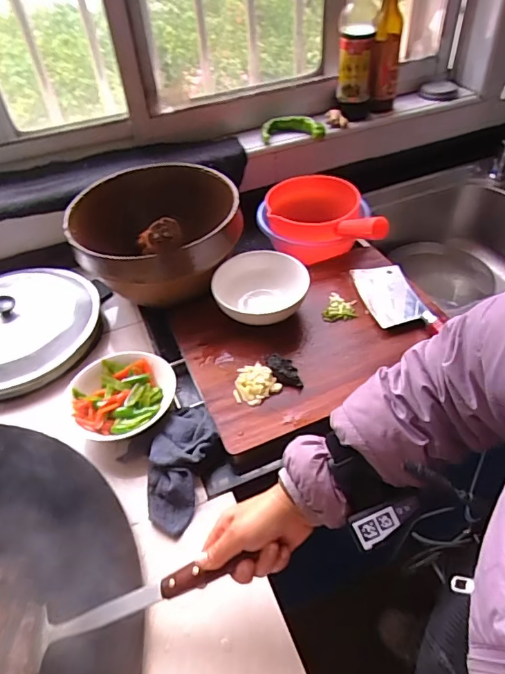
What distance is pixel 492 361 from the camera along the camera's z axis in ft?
1.035

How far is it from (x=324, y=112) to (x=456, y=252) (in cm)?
42.8

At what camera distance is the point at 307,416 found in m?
0.623

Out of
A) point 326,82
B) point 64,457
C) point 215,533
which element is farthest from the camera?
point 326,82

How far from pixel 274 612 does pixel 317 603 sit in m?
0.767

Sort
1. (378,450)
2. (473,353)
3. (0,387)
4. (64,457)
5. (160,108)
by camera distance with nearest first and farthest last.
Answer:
(473,353), (378,450), (64,457), (0,387), (160,108)

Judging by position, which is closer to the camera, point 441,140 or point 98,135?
point 98,135

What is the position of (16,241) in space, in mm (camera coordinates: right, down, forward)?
(-425, -172, 859)

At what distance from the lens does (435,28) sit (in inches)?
41.11

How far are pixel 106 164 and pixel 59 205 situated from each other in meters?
0.127

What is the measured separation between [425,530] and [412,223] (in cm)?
77.6

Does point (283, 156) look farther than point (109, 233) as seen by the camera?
Yes

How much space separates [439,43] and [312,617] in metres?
1.365

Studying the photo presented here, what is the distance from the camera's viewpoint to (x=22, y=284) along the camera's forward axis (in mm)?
835

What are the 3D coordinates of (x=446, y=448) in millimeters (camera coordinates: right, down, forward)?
(161, 92, 396)

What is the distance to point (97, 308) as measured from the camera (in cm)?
78.9

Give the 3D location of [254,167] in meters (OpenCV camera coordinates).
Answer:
(0.004, -0.344, 0.966)

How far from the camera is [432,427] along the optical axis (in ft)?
1.286

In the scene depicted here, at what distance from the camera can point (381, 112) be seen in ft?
3.341

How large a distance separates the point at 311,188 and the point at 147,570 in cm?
70.9

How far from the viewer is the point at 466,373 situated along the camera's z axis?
0.346 m

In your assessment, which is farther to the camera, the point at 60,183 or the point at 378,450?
the point at 60,183

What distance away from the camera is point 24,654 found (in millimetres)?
594
